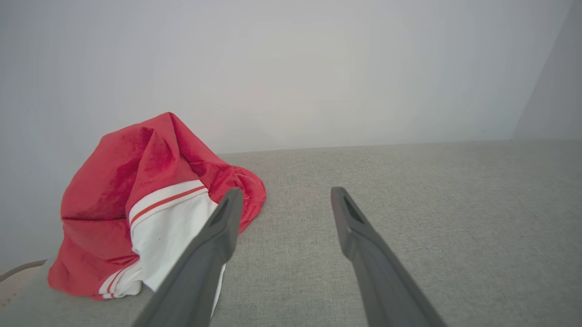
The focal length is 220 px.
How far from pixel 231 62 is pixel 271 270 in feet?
1.511

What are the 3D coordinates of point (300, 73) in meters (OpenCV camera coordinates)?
(0.026, -0.198, 0.538)

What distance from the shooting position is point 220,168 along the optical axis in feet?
0.986

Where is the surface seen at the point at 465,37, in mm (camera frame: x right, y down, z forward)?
(419, -281, 511)

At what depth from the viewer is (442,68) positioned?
1.784 ft

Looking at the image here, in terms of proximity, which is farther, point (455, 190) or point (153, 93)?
point (153, 93)

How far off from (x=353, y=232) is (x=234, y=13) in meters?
0.527

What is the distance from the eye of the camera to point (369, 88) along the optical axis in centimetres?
56.1

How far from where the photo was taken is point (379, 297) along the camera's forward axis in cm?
6.0

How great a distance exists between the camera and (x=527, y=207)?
0.873ft

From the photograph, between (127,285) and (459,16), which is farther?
(459,16)

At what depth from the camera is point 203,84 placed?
542mm

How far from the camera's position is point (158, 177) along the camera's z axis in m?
0.222

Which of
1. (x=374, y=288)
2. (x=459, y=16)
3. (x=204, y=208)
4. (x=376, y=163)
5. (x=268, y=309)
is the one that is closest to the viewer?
(x=374, y=288)

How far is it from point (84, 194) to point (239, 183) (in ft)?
0.548

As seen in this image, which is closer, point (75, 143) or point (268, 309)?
point (268, 309)

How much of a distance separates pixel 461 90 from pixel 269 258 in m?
0.646

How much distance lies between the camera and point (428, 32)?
503 millimetres

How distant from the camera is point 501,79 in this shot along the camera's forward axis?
56.3 cm

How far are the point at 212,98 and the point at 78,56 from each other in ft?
1.025

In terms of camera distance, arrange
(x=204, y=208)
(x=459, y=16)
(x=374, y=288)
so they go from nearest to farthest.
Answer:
1. (x=374, y=288)
2. (x=204, y=208)
3. (x=459, y=16)

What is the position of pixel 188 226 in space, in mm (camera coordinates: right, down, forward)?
(-105, 74, 231)

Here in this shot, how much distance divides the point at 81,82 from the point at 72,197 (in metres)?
0.497
